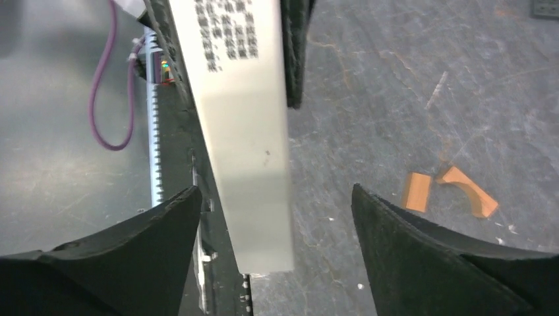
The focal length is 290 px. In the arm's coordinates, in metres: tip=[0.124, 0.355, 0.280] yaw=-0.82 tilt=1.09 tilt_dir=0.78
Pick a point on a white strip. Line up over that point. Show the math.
White strip: at (239, 92)
Spot straight below the gripper: (275, 191)
Gap right in the image ≈ -0.006 m
Gap up in the image ≈ 0.024 m
Image right, in the arm's axes = (cos(yaw), sin(yaw)) = (cos(-0.82), sin(-0.82)) = (0.682, -0.731)
Image up, in the arm's axes = (-sin(yaw), cos(yaw)) = (0.731, 0.682)
Move = gap right * image right + gap up * image up = -0.006 * (0.682, -0.731) + 0.024 * (0.731, 0.682) = (0.013, 0.021) m
Goal = tip + move = (0.124, 0.355) + (0.013, 0.021) = (0.137, 0.376) m
Distance to move = sqrt(0.013^2 + 0.021^2) = 0.025 m
Already lined up (within 0.02 m)? 0.025 >= 0.02, so no
